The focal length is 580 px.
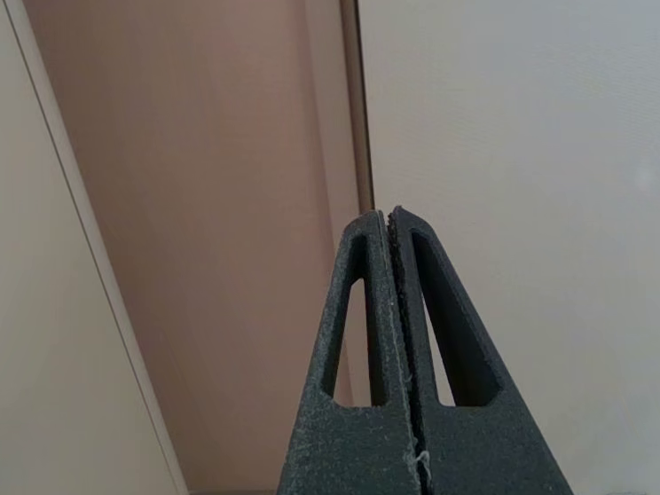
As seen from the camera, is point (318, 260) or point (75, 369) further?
point (318, 260)

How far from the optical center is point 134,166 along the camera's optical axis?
636mm

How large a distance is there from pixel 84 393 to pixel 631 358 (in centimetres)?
60.6

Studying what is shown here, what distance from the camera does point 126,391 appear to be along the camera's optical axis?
58.3 cm

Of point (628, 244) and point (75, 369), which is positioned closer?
point (75, 369)

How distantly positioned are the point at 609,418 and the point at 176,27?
27.14 inches

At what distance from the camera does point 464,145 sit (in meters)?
0.58

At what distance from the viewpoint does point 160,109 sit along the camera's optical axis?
0.60m

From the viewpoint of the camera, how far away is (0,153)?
1.412 ft

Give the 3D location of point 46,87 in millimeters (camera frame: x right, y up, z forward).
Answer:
(-246, 139, 502)

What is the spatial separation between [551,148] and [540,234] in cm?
9.6

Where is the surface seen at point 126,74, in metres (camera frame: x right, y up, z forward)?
(-0.207, 0.177, 0.589)

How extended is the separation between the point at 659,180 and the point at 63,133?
577 millimetres

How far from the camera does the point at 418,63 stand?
0.55 m

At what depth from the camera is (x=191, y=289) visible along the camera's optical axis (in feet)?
2.32

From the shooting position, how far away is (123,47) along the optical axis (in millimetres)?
577

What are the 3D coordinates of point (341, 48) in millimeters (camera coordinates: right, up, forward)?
(10, 187, 545)

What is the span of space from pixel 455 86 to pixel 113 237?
42.0cm

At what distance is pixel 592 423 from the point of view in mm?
737

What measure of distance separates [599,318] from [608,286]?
42 mm
